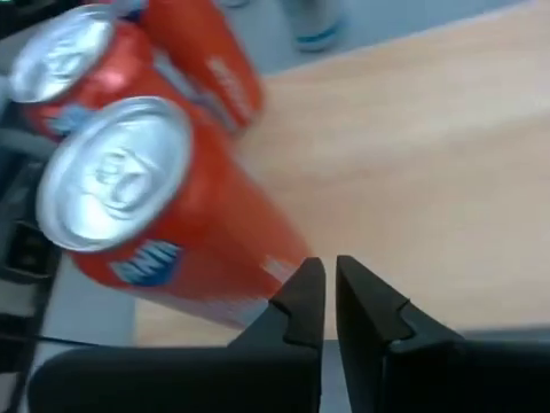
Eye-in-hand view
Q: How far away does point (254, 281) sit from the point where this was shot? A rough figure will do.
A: The distance from the camera to point (254, 281) is 137 mm.
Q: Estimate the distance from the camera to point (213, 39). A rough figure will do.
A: The depth at point (213, 39) is 210 mm.
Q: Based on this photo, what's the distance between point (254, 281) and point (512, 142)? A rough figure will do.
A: A straight line from point (254, 281) to point (512, 142) would be 161 mm long.
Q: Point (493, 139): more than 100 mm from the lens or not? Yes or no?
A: Yes
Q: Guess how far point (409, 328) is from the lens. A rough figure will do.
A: Point (409, 328) appears at a camera distance of 62 mm.
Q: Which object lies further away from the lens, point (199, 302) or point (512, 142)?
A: Comparing point (512, 142) and point (199, 302), the more distant object is point (512, 142).
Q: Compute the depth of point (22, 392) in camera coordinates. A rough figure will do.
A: In this image, the depth of point (22, 392) is roughly 299 mm.
